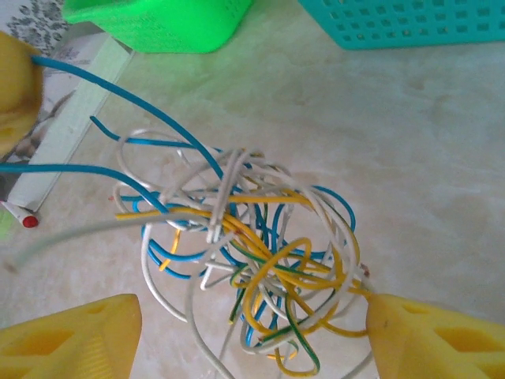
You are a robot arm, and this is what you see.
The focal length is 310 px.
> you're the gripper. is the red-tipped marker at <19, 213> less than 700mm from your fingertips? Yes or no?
yes
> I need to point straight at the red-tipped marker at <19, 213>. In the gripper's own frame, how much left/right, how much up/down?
296mm left / 121mm down
